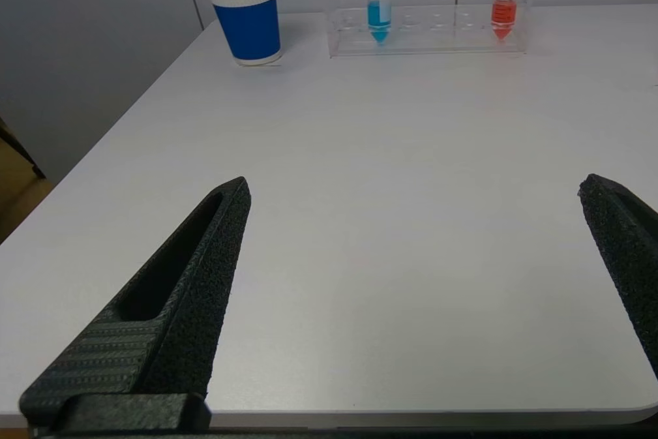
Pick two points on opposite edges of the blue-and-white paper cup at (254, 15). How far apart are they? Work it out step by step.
Real size ~ 6.3 cm
Endpoints: (218, 19), (276, 14)
Size in the image = sqrt((276 - 218)**2 + (19 - 14)**2) = 58 px
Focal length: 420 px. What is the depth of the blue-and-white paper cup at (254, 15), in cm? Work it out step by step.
Depth = focal length * real size / size in the image = 420 * 6.3 / 58 = 45.6 cm
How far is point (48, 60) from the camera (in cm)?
72.8
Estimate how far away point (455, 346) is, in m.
0.227
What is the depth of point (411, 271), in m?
0.266
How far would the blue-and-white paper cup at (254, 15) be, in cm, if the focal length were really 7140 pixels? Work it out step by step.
Depth = focal length * real size / size in the image = 7140 * 6.3 / 58 = 775.6 cm
